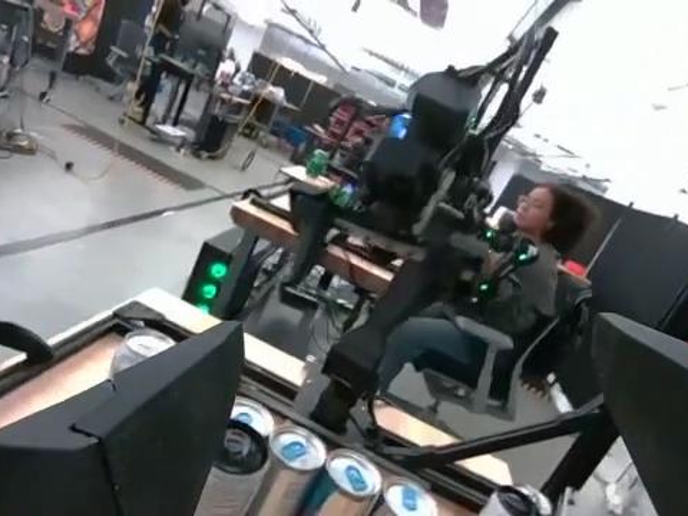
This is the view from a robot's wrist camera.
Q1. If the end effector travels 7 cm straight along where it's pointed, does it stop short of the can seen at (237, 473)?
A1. Yes.

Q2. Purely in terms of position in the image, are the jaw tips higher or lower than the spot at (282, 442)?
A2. The jaw tips are higher in the image.

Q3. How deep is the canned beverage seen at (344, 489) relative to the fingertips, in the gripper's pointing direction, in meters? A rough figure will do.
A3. Around 0.20 m forward.

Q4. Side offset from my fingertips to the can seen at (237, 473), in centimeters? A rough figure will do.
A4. For the can seen at (237, 473): 10 cm to the left.

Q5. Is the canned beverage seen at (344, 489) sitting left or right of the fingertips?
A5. Left, that's it.

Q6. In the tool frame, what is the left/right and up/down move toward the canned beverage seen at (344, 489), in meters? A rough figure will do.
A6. The sideways and vertical offset from the gripper's axis to the canned beverage seen at (344, 489) is 0.03 m to the left and 0.25 m down.

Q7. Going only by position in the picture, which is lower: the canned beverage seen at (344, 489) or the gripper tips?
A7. In the picture, the canned beverage seen at (344, 489) appears lower than the gripper tips.

